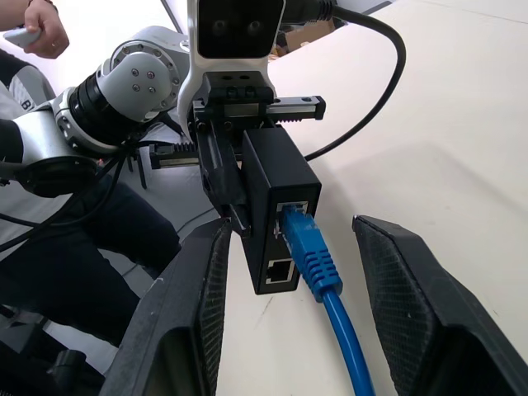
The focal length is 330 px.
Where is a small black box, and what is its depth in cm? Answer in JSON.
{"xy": [279, 177], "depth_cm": 11.7}
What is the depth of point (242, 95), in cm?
16.2
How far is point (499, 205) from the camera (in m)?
0.215
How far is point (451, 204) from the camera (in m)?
0.231
